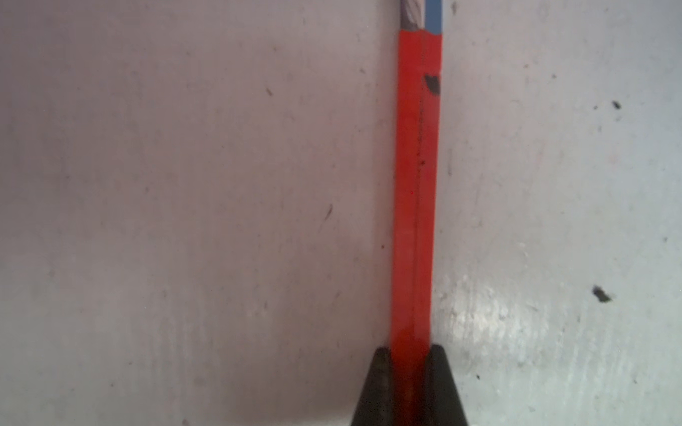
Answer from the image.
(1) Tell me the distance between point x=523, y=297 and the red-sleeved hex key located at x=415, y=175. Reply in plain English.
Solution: My estimate is 1.9 in.
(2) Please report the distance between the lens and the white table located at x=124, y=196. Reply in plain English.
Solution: 3.7 in or so.
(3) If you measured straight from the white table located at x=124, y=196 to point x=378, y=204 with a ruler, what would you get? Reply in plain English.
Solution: Around 2.4 in, point to point.
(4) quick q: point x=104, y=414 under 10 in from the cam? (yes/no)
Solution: yes
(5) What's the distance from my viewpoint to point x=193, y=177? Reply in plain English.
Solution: Point x=193, y=177 sits about 3.6 in away.
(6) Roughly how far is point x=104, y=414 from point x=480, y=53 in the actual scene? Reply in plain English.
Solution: About 5.3 in, straight-line.
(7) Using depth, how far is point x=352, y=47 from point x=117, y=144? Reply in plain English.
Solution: Estimated: 2.4 in.
